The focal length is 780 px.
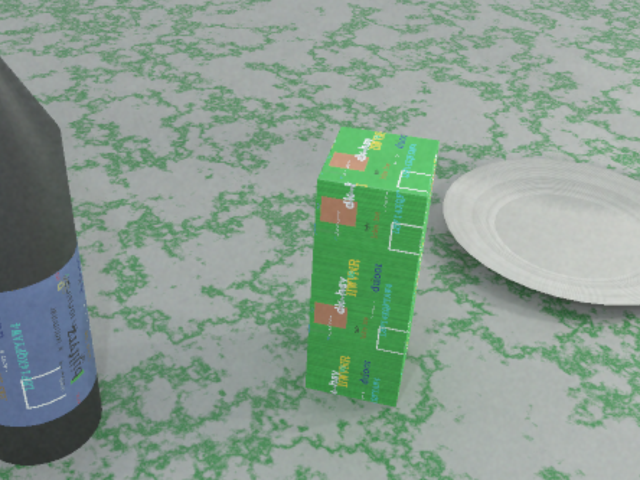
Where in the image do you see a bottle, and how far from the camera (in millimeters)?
(2, 244), 433 millimeters

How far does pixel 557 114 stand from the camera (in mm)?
1039

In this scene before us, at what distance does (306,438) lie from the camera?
1.885ft

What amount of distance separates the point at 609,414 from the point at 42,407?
0.417 m

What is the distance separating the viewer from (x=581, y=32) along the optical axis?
1297 millimetres

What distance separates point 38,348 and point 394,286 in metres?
0.237

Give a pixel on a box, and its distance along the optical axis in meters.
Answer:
[366,261], 0.533 meters

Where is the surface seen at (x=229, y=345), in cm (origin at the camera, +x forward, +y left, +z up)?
(65.0, 7.6, -8.8)

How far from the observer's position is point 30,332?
0.475 meters

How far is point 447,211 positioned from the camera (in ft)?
2.631

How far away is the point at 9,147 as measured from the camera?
0.413m

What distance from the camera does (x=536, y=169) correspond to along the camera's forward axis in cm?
88.8

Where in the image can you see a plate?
[577,231]

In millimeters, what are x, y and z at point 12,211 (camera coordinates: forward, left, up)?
(425, 172, 16)

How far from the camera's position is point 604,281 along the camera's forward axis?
29.05 inches
